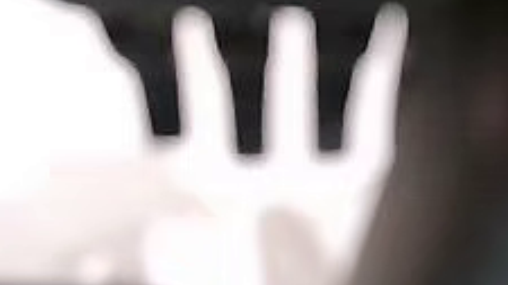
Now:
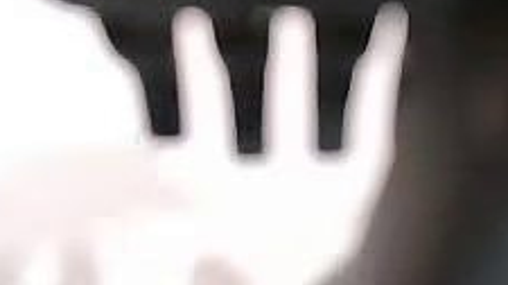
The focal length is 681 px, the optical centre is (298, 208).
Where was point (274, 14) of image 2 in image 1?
on the gripper
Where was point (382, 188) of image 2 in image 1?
on the gripper
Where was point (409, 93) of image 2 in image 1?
on the gripper
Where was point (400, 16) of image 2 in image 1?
on the gripper
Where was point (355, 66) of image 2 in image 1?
on the gripper
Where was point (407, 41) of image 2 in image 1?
on the gripper
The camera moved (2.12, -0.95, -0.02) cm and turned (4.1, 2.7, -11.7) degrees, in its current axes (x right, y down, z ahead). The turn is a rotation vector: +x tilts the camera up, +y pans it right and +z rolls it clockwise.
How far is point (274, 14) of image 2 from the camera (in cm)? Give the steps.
Same point in image 1: it moves with the camera, so can't triangulate
Depth by eye ≈ 7.1 cm
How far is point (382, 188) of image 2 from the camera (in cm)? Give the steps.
Same point in image 1: it moves with the camera, so can't triangulate
Depth by eye ≈ 6.8 cm
